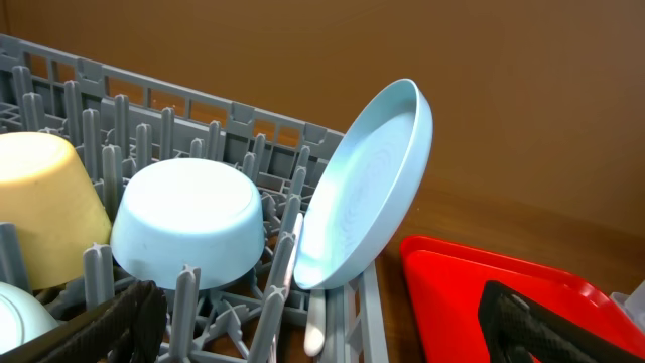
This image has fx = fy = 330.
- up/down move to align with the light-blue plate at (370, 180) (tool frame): down: 47 mm
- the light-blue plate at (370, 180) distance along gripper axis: 175 mm
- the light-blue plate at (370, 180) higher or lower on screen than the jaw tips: higher
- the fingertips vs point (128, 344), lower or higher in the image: higher
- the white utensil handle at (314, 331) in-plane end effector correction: left: 6 mm, down: 137 mm
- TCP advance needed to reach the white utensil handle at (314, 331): 101 mm
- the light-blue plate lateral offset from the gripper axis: right: 39 mm
